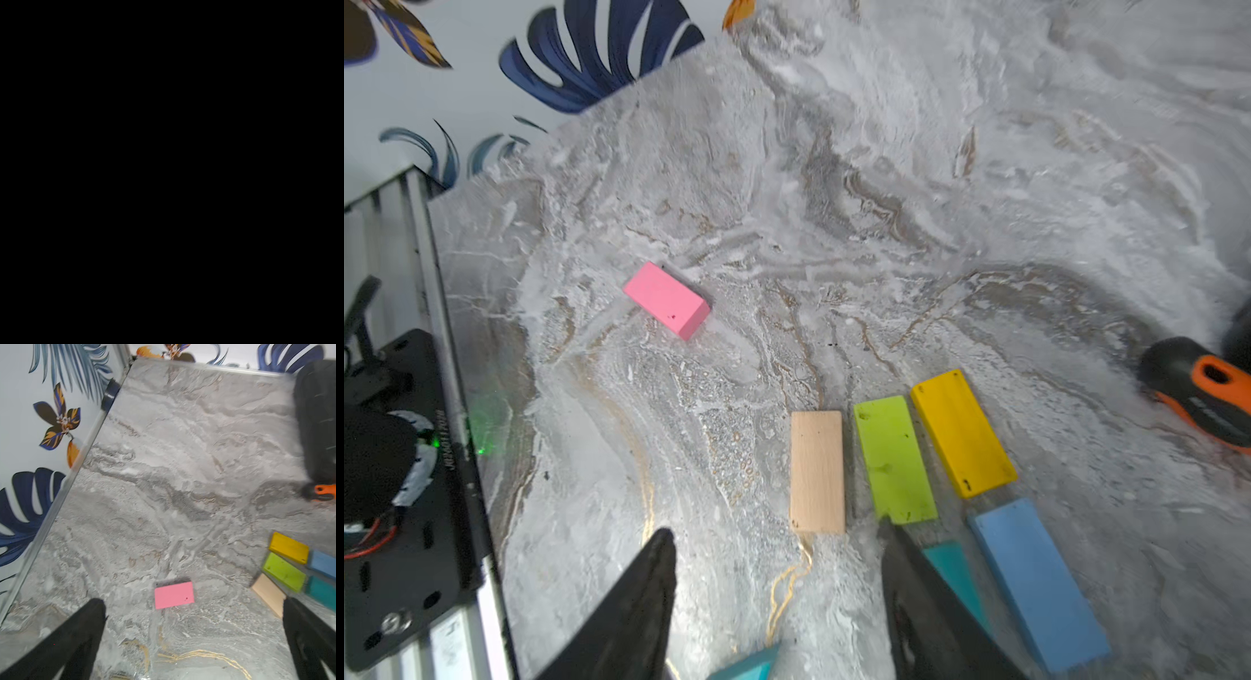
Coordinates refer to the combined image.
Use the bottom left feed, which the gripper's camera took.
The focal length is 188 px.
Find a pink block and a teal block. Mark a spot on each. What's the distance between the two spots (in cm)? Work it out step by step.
Pink block: at (174, 594), depth ≈ 29.4 cm
Teal block: at (327, 596), depth ≈ 29.3 cm
Difference across the image ≈ 24.0 cm
Depth difference = 29.4 − 29.3 = 0.1 cm
Distance = √(difference across the image² + depth difference²) = √(24.0² + 0.1²) = 24.0 cm
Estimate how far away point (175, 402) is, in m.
0.486
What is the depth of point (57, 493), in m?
0.396
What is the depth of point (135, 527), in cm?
35.5
